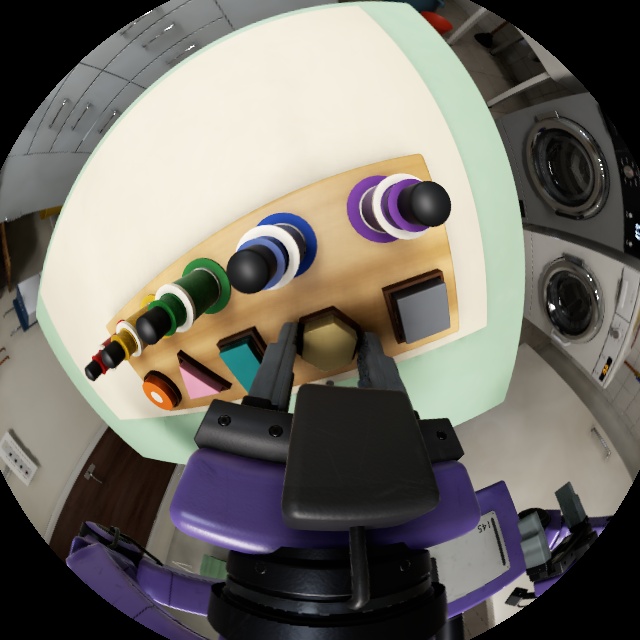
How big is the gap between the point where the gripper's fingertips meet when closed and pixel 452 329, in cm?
11.0

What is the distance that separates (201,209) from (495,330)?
332mm

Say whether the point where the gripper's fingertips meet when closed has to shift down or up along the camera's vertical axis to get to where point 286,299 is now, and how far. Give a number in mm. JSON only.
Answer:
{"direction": "up", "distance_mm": 32}

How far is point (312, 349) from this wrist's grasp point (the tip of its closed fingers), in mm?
14

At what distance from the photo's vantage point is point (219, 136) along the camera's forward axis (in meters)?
0.110

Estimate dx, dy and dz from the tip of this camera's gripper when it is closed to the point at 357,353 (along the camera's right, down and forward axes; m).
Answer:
(0.025, 0.010, 0.016)

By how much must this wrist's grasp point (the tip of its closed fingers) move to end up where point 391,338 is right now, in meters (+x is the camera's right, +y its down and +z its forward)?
(0.052, -0.002, 0.009)

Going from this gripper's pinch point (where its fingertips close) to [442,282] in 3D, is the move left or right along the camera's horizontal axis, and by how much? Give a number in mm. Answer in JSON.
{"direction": "right", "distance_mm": 77}

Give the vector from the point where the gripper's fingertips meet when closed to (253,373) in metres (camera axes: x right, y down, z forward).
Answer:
(-0.060, 0.026, 0.006)

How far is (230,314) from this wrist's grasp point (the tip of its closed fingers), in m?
0.081

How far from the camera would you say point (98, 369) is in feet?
0.393

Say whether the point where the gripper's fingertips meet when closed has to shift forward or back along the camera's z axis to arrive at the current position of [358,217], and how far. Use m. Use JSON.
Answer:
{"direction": "back", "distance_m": 0.034}

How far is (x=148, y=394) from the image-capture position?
0.628ft

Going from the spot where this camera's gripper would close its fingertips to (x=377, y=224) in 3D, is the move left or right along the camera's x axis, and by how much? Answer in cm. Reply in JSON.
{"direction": "right", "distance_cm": 2.3}

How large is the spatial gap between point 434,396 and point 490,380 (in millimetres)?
100

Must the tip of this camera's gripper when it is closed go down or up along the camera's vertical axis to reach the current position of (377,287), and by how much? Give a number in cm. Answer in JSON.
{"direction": "up", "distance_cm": 4.1}

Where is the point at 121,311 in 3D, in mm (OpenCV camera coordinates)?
(-216, -9, 160)

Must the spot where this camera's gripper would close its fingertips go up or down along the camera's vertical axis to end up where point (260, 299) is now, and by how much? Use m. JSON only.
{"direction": "up", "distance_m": 0.033}

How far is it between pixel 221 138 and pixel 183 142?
39 millimetres

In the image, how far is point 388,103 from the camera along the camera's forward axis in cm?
9.6
